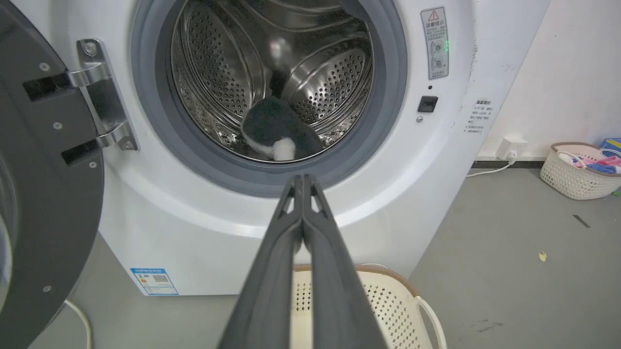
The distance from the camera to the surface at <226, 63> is 62cm.
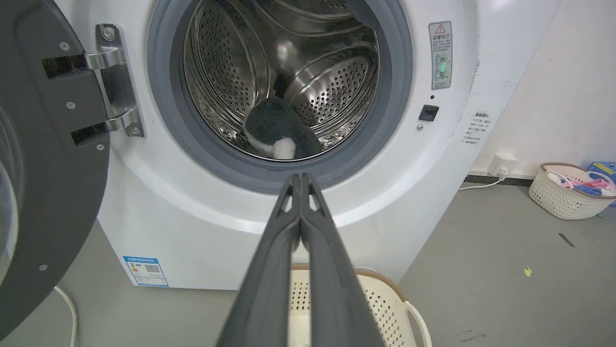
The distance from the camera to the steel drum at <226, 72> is 64cm.
